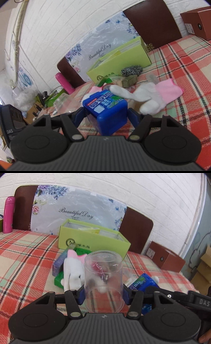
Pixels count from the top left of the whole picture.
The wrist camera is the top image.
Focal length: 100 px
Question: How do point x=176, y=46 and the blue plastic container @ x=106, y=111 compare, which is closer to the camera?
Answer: the blue plastic container @ x=106, y=111

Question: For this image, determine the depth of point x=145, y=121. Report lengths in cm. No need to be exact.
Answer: 8 centimeters

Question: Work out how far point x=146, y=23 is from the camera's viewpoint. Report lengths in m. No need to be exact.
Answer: 0.36 meters

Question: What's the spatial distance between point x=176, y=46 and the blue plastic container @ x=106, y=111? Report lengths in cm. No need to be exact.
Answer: 39 centimeters

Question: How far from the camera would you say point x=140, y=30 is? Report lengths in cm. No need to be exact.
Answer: 39 centimeters

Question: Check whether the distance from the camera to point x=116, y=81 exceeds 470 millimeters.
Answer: no

